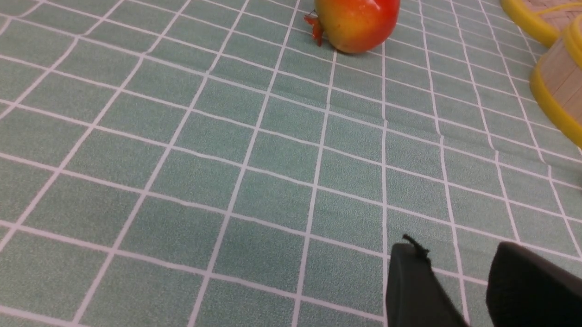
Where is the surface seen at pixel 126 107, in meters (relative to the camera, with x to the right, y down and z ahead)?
(-0.106, -0.036, 0.272)

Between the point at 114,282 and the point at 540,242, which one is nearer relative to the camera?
the point at 114,282

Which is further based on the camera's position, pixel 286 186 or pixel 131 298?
pixel 286 186

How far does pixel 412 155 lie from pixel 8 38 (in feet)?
0.961

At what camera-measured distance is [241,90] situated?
31.5 cm

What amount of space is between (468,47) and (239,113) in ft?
1.006

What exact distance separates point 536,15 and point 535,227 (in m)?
0.372

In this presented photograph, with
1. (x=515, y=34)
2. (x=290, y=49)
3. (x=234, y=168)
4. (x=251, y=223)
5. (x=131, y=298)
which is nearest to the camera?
(x=131, y=298)

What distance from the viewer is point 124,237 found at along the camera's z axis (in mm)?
212

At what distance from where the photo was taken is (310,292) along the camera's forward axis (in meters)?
0.217

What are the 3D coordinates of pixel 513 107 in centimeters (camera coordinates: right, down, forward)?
(21.4, -5.4, 40.4)

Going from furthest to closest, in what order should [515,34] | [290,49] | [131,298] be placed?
1. [515,34]
2. [290,49]
3. [131,298]

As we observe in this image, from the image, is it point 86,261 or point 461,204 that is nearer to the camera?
point 86,261

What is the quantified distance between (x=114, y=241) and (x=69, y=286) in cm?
2.8

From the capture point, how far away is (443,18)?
504mm

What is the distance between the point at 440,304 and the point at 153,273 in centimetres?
15.4

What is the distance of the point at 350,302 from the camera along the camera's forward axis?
0.720ft

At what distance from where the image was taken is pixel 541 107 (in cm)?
41.6

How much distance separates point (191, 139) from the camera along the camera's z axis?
0.878 feet

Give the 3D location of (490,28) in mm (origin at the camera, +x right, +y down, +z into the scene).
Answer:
(246, -167, 521)

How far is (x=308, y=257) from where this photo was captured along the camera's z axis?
0.230m

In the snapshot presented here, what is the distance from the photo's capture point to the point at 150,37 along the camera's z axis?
0.331 meters

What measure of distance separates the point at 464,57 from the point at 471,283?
11.27 inches
